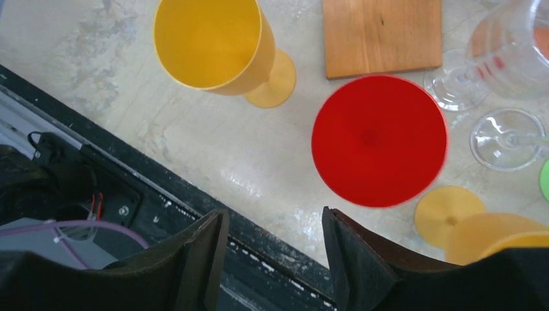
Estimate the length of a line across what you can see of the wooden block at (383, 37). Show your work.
True size ~ 12.0 cm
Edge pixels: (325, 39), (441, 37)
Size in pixels = sqrt((441 - 325)**2 + (39 - 37)**2) = 116 px
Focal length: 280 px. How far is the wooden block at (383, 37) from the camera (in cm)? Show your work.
Distance from the camera = focal length * true size / size in pixels = 280 * 12.0 / 116 = 29.0 cm
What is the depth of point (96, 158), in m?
0.42
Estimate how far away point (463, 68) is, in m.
0.30
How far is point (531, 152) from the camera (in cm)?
29.7
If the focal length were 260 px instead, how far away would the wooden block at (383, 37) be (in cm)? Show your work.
Distance from the camera = focal length * true size / size in pixels = 260 * 12.0 / 116 = 26.9 cm
